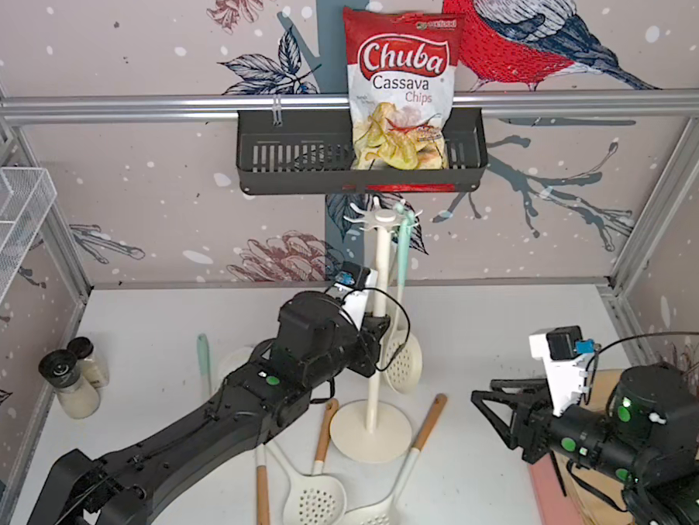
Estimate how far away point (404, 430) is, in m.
0.969
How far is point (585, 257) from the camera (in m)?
1.248
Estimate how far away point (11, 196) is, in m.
0.944
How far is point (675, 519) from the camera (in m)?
0.500
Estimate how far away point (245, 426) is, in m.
0.574
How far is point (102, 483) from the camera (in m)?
0.482
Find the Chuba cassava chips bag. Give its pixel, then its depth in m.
(403, 67), 0.830 m
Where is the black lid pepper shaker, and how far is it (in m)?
(59, 367), 0.957 m
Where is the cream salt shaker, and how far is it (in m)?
(94, 374), 1.027 m
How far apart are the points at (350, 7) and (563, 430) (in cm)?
69.1
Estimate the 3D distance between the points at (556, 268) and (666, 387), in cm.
78.6
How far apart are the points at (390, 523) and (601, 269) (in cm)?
76.8
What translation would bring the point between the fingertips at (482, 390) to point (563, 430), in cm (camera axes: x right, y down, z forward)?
6.0, 3.2, -9.5
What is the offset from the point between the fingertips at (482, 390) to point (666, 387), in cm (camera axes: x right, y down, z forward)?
12.1, -2.1, -17.5
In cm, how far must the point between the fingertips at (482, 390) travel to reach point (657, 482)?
21.5
